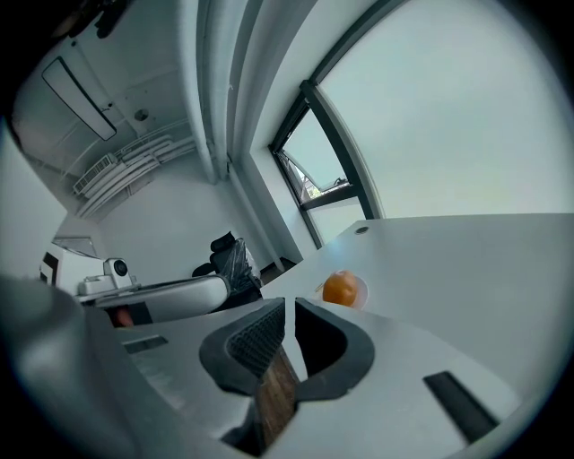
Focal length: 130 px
I want to know how far the food seen at <339, 290> is from the camera. Answer in a sentence.
I'd estimate 24.1 cm.
From the camera, how far is the plate seen at <360, 291>? Answer in a sentence.
The camera is 27.3 cm from the plate seen at <360, 291>.
ok so the spot at <187, 163> and the spot at <247, 145>, which one is further away from the camera in this shot
Answer in a sentence.
The farther one is the spot at <187, 163>.
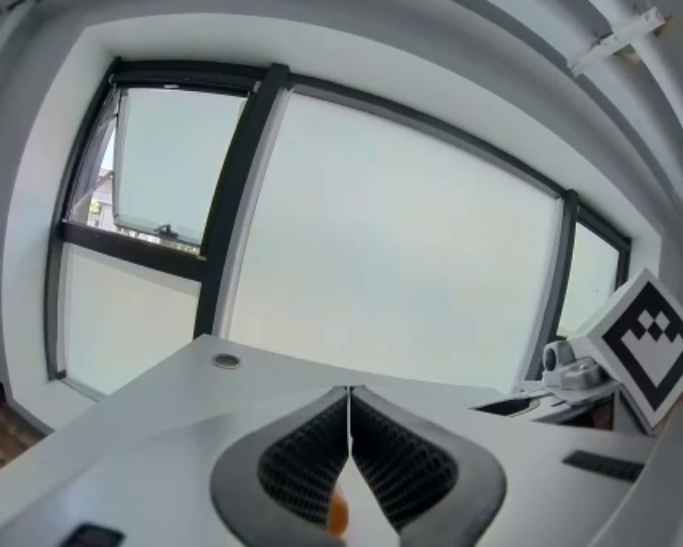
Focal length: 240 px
I want to know how far the spot at <520, 160> is from the camera. Answer in a sentence.
I'd estimate 100.7 cm.
From the camera, how far is the spot at <427, 104>? Answer in a sentence.
The camera is 86.7 cm from the spot at <427, 104>.
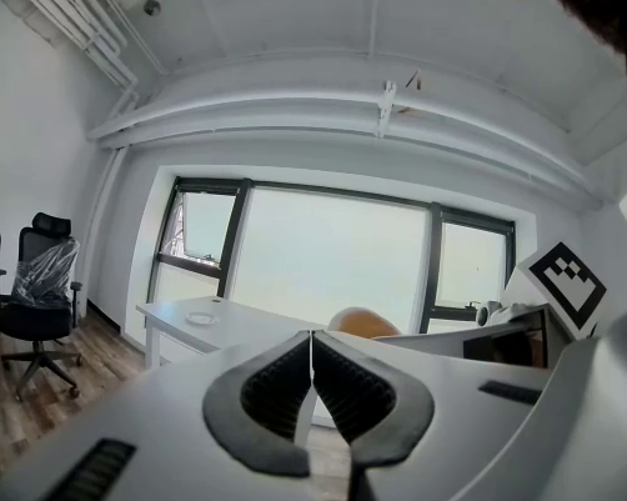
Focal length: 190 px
I want to know how far the spot at <377, 275> is from the camera. Answer in a sentence.
I'd estimate 149.1 cm.
From the camera, how far is the plate seen at <202, 319>? Answer in a sentence.
The camera is 77.5 cm from the plate seen at <202, 319>.
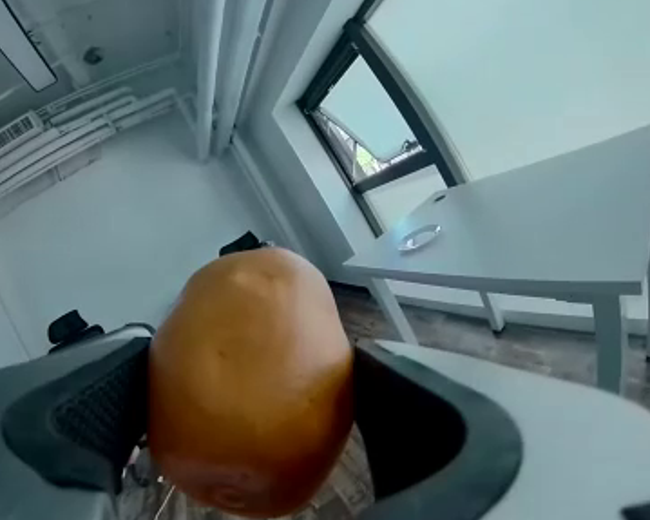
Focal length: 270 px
I want to know how far the plate seen at <415, 236> is from the camera. Answer in a sentence.
I'd estimate 94.2 cm.
From the camera, how far is the roll seen at <250, 383>? Answer in a sentence.
The camera is 7.0 cm from the roll seen at <250, 383>.
